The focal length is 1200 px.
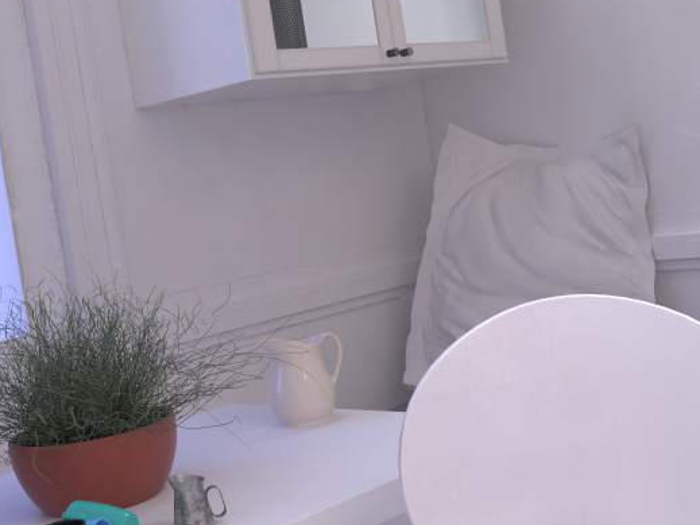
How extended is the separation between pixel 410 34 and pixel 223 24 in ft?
1.58

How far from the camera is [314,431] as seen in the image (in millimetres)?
1973

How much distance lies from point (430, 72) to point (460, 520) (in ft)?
5.22

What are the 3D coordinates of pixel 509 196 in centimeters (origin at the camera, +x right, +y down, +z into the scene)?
(39, -16, 291)

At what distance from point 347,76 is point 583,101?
655 mm

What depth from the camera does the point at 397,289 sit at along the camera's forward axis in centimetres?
309

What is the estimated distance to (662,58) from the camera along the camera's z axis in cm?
272

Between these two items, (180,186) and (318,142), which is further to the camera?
(318,142)

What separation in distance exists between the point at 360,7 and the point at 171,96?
44 centimetres

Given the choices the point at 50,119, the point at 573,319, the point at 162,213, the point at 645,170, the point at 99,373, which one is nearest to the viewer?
the point at 573,319

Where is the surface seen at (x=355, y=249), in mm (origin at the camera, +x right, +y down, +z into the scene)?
(13, -34, 3014)

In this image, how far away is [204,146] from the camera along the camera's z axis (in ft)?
8.83

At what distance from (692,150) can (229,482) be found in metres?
1.48

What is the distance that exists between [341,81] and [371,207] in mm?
469

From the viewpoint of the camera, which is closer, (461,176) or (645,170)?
(645,170)

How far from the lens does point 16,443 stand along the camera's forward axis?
1.62 meters

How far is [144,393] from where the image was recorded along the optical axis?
1.82 metres

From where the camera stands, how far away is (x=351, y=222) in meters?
3.01

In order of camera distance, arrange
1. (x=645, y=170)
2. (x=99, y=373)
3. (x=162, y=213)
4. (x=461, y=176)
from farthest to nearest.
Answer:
(x=461, y=176)
(x=645, y=170)
(x=162, y=213)
(x=99, y=373)

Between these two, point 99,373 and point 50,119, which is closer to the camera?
point 99,373

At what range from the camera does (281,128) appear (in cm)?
286

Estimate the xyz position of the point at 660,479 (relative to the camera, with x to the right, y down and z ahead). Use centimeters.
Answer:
(37, 26, 143)

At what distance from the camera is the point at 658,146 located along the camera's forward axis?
2760mm
